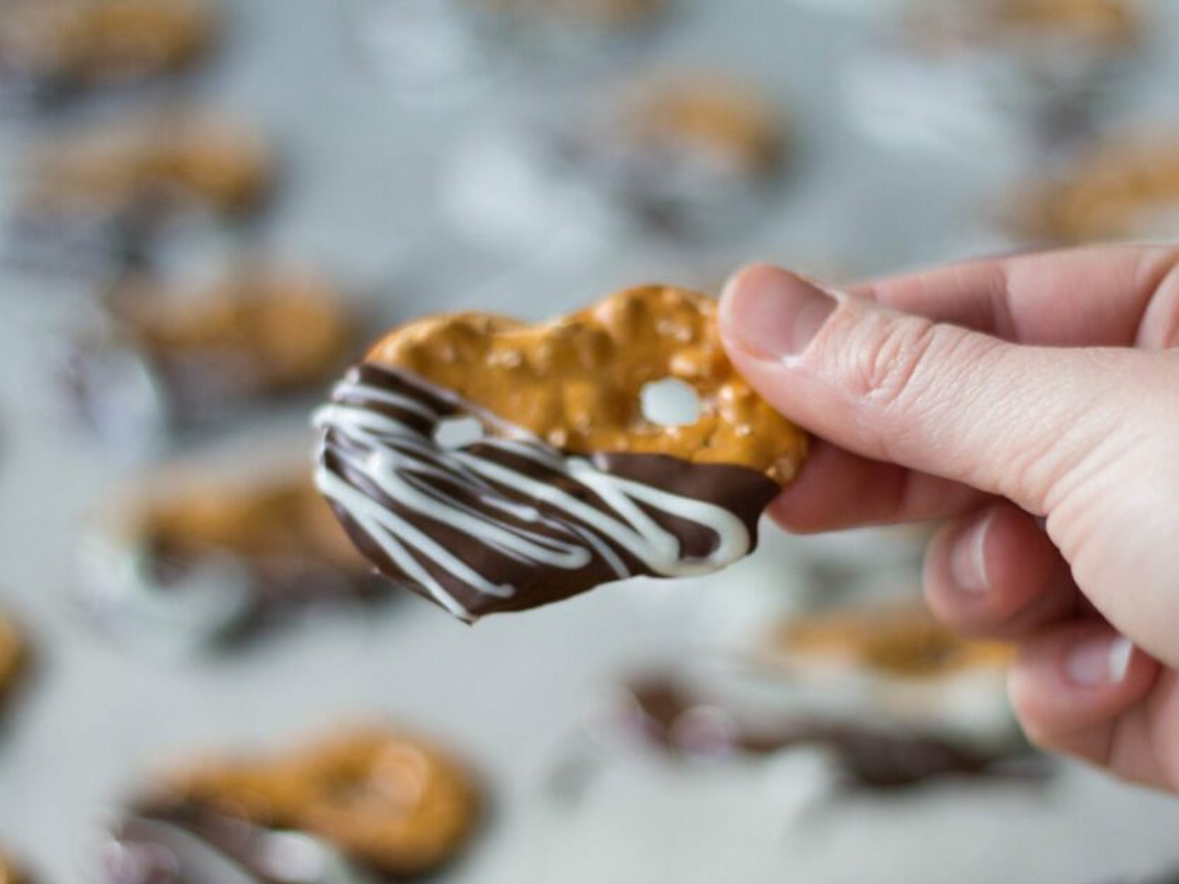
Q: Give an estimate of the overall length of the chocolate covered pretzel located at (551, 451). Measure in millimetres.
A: 62
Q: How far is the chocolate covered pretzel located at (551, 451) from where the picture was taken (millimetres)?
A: 279
